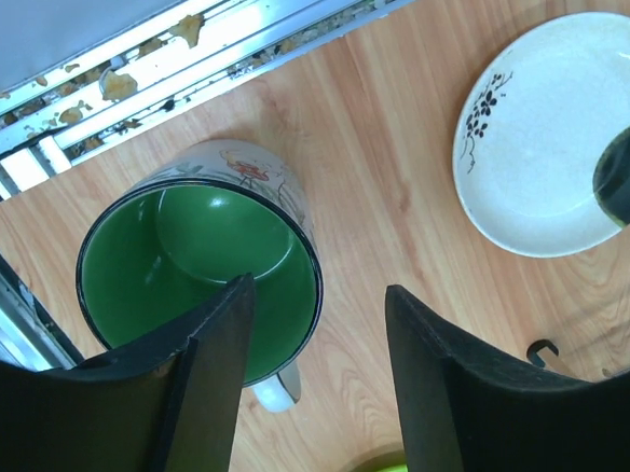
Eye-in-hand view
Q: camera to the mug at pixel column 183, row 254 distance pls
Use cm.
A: The camera is 27.7 cm from the mug at pixel column 183, row 254.
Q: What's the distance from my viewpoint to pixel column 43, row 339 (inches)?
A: Around 12.0 in.
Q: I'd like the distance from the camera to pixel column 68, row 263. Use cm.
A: Depth: 28.5 cm.
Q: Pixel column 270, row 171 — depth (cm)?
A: 20.9 cm.
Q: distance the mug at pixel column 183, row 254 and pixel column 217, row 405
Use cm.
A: Best guess: 19.0 cm.
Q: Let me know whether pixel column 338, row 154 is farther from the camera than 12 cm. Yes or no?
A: Yes
